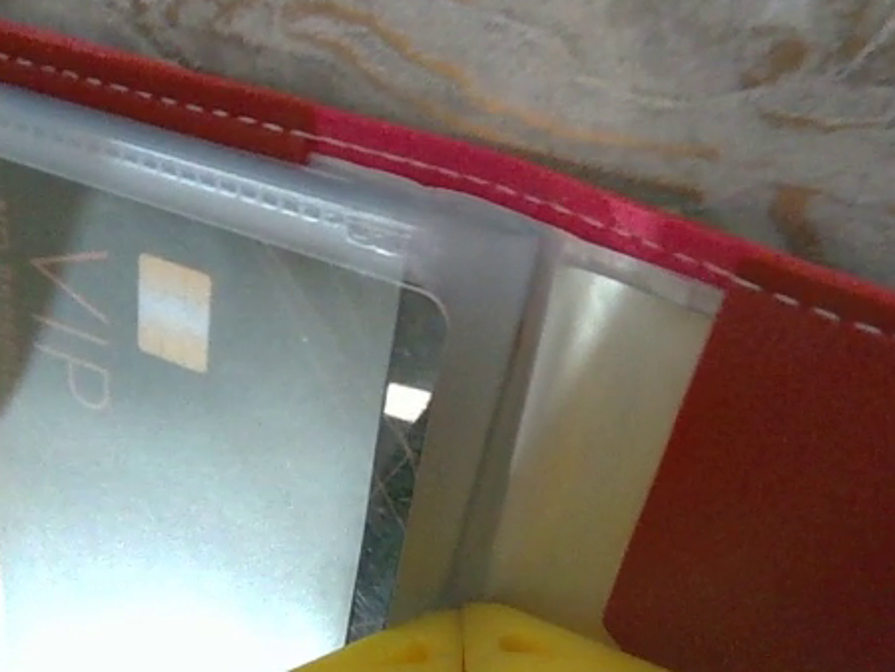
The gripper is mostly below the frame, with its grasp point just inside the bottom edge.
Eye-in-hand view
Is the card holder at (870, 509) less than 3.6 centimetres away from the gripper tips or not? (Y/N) N.
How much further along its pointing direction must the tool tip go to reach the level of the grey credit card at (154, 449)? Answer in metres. That'd be 0.01 metres.
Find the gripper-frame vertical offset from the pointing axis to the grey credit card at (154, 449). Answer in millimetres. Move the gripper 22 millimetres up.
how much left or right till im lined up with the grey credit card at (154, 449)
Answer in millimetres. My estimate is 37 millimetres left.
